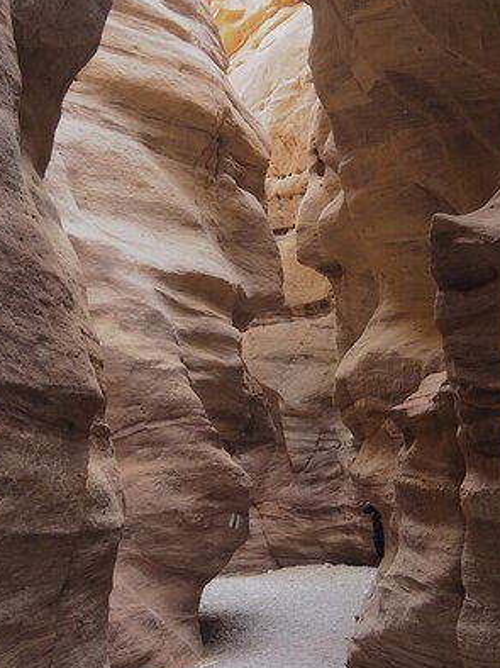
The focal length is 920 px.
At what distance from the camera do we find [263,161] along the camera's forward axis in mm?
14088

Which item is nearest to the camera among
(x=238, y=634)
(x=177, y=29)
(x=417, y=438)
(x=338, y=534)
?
(x=417, y=438)

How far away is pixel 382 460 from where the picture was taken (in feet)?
32.6

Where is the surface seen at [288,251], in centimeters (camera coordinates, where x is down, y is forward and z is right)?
(-181, 2031, 86)

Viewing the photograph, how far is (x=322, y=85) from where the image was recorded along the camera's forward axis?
9.82m

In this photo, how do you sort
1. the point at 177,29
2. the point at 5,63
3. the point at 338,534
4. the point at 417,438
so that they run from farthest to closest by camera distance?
the point at 338,534 → the point at 177,29 → the point at 417,438 → the point at 5,63

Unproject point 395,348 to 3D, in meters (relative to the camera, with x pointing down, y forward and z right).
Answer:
(0.15, 9.63, 1.54)

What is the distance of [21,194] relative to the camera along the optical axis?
16.2ft

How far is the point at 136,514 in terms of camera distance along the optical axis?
9399 mm

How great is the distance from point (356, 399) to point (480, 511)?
16.7ft

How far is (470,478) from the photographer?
528cm

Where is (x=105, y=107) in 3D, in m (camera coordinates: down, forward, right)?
(-2.81, 11.59, -1.79)

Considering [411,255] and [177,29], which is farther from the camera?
[177,29]

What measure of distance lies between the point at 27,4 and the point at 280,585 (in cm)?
1058

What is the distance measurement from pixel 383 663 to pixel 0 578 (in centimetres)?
309

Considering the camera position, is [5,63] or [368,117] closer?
[5,63]

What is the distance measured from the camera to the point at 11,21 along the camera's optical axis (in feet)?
17.4

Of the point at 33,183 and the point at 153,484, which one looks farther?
the point at 153,484

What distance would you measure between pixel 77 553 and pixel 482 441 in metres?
2.42

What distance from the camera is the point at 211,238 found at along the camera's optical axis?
40.2ft

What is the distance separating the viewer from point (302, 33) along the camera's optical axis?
77.0ft

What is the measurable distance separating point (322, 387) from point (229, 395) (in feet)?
23.3

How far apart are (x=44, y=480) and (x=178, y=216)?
283 inches
